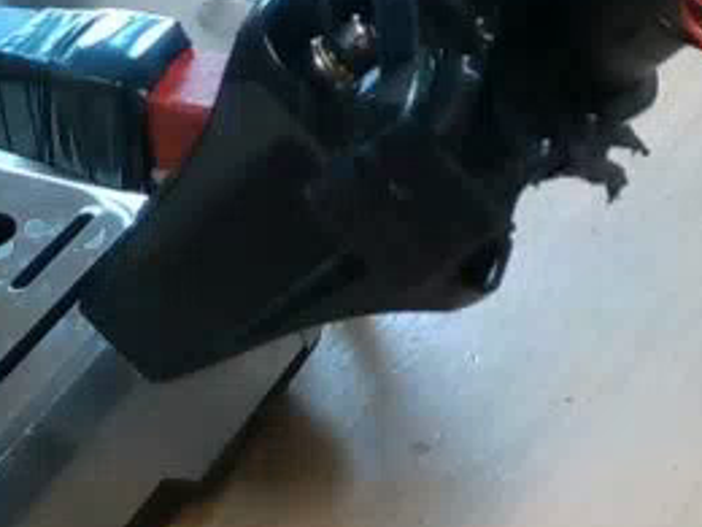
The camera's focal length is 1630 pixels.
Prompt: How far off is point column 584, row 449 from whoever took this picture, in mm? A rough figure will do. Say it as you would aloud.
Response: four hundred eighteen millimetres

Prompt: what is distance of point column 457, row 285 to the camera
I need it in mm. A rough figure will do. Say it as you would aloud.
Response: two hundred seventy-four millimetres

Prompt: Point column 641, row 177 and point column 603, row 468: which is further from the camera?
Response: point column 641, row 177

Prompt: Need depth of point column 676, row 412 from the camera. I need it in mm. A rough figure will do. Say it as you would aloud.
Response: four hundred twenty-six millimetres

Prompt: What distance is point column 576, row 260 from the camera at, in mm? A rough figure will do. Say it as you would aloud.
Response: four hundred eighty-three millimetres

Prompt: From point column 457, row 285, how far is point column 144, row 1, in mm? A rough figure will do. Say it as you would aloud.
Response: two hundred twenty-one millimetres

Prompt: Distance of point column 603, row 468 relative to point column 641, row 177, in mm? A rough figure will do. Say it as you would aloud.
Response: one hundred thirty-two millimetres

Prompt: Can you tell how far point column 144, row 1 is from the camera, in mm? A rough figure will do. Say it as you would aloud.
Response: four hundred sixty-six millimetres

